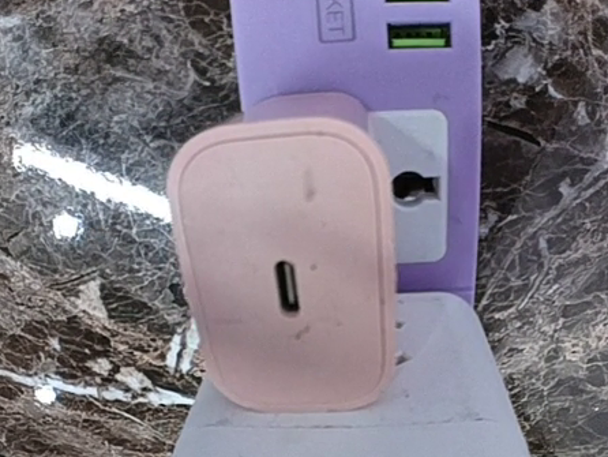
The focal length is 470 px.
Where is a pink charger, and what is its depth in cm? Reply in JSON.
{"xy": [281, 197], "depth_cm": 5.3}
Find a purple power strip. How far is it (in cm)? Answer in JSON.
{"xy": [311, 12], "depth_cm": 8.0}
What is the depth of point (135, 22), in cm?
10.4
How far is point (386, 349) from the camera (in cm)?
6.3
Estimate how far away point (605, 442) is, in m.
0.183
